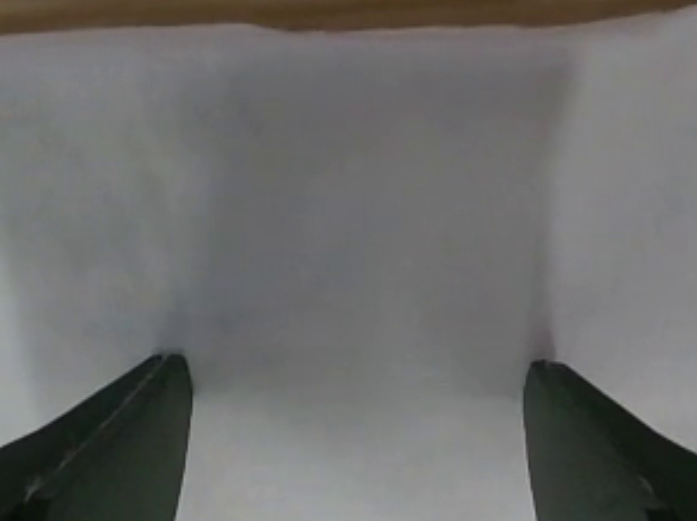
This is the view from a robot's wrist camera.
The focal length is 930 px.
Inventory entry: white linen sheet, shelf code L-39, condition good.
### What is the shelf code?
The shelf code is L-39.

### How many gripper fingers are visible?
There are two gripper fingers.

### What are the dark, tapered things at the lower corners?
They are the fingers of a gripper.

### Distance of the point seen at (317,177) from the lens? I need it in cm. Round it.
Roughly 14 cm.

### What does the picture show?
A close-up of a plain pale surface that looks like cloth or paper, with a brown strip along the top and two dark gripper fingers at the lower corners.

